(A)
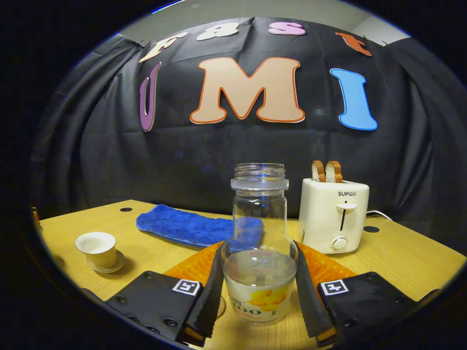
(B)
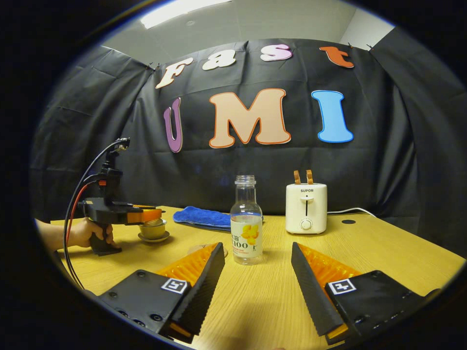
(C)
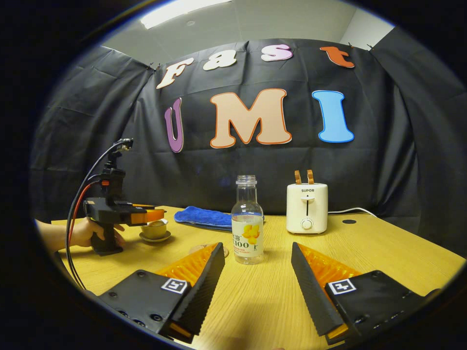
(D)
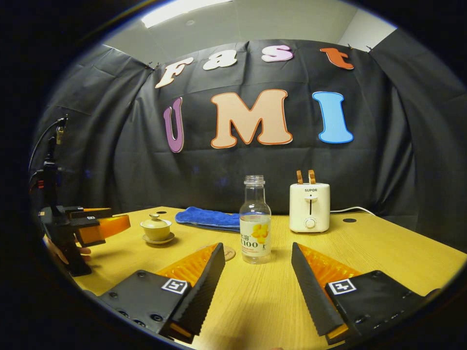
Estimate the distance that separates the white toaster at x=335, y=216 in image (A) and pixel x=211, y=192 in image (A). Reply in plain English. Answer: That's roughly 15.9 inches.
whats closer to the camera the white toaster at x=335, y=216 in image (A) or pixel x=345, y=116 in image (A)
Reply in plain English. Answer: The white toaster at x=335, y=216 in image (A) is the nearer one.
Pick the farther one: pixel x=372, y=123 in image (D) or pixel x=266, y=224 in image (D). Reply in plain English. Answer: My answer is pixel x=372, y=123 in image (D).
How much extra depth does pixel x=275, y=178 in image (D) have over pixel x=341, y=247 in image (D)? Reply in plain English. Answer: Estimated 14.4 inches.
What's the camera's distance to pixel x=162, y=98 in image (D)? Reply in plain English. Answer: 26.5 inches, roughly.
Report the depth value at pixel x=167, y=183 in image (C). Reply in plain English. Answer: That's 31.6 inches.
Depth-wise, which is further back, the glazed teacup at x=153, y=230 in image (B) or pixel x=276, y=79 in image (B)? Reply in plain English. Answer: Pixel x=276, y=79 in image (B).
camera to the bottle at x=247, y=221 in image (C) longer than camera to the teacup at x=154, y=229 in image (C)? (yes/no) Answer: no
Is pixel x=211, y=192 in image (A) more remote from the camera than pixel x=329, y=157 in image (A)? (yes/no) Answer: yes
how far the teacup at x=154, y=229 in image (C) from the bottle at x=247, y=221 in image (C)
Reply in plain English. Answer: I'd say 10.9 inches.
